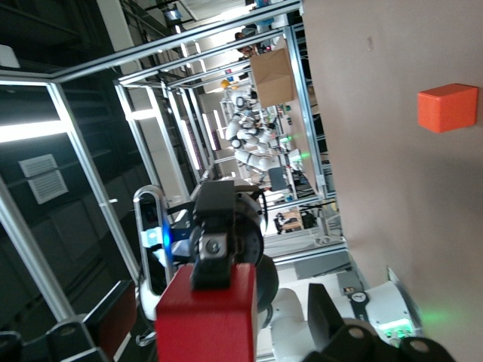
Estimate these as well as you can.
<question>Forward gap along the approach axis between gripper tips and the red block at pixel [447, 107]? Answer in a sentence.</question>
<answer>The gripper's remaining advance to be level with the red block at pixel [447, 107] is 22 centimetres.</answer>
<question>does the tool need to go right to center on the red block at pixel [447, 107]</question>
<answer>Yep</answer>
